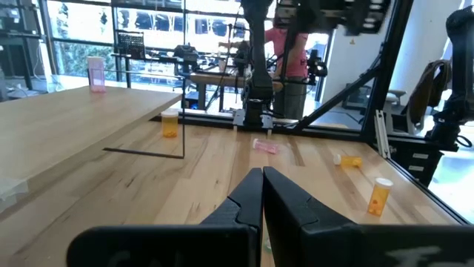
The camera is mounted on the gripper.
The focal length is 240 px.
To face the orange medicine bottle near [384, 185] head-on, the arm should shift in its camera frame down.
The lateral move that lines the hand up with the orange medicine bottle near [384, 185] is 22.0 cm to the right.
The orange medicine bottle near [384, 185] appears at a camera distance of 38.1 cm.
